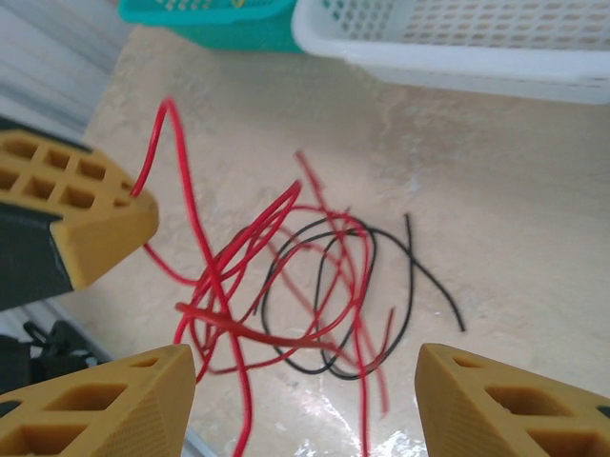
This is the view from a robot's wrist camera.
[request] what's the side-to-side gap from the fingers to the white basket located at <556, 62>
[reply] Right by 5.2in
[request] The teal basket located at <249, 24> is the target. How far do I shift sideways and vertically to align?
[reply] Left by 2.1in and up by 3.3in
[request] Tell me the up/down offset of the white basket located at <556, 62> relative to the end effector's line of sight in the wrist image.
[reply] Up by 2.4in
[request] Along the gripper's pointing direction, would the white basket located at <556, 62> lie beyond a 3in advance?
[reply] Yep
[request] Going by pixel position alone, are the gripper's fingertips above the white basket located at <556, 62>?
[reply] Nope
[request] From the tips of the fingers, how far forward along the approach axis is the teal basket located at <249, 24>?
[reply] 12.3in
